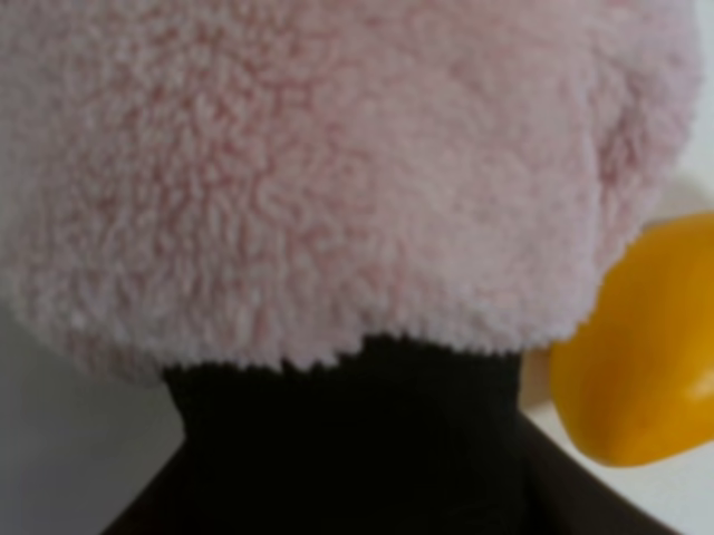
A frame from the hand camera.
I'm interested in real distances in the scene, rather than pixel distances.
How far off is point column 37, row 392 from point column 77, row 388? Answer in a sentence. Answer: That's roughly 6 millimetres.
Report the depth value at point column 77, row 388. Tell me briefly. Answer: Depth: 112 millimetres.
How far is point column 690, row 183 located from point column 75, row 416? Tell me briefly. Answer: Around 173 millimetres, point to point.
